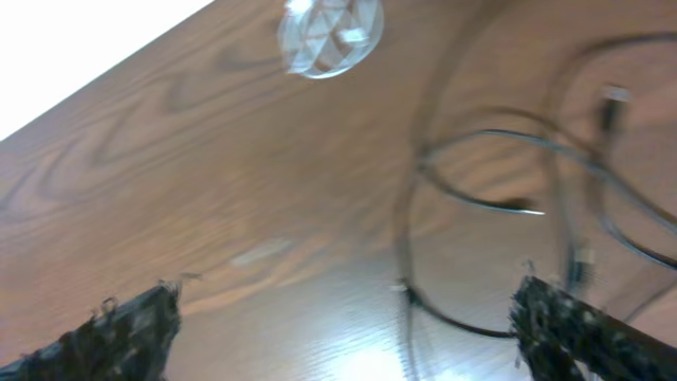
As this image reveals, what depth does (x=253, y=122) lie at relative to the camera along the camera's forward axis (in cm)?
40.0

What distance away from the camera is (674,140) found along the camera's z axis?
0.29m

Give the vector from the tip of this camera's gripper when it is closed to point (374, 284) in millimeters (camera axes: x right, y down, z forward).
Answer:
(42, 65, 265)

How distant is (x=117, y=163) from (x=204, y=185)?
0.14 meters

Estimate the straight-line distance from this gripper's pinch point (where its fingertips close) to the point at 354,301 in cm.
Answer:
28.4

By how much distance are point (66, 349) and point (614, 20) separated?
425mm

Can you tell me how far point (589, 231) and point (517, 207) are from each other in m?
0.06

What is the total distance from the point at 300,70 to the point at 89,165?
0.33 m

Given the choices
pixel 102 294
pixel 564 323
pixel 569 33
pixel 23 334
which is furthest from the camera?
pixel 23 334

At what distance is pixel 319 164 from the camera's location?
0.38 meters

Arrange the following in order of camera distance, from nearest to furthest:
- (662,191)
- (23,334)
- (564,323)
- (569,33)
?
(564,323) → (662,191) → (569,33) → (23,334)

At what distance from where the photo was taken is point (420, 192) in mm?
348

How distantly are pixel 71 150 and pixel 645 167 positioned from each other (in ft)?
2.19

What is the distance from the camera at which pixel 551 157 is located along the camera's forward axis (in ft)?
1.04

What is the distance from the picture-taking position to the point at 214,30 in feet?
1.37

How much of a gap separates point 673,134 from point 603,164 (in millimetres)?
56

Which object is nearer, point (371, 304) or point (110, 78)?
point (371, 304)

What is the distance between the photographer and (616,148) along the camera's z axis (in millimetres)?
303

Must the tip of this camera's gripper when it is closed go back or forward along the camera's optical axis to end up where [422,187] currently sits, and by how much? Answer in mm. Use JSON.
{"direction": "forward", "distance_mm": 253}

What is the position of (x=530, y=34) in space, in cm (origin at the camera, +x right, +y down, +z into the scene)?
(18.5, -14.6, 32.3)

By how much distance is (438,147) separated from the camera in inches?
13.54

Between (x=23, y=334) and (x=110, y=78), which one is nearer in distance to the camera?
(x=110, y=78)

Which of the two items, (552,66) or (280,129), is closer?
(552,66)

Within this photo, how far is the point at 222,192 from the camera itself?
16.15 inches

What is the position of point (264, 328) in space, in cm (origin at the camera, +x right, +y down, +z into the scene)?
(-8.0, 16.0, 39.3)

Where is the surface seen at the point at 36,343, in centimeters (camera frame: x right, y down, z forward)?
(-42.9, 22.2, 48.9)

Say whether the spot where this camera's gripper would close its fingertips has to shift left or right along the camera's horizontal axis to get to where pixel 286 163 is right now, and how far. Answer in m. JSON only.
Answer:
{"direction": "left", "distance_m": 0.055}
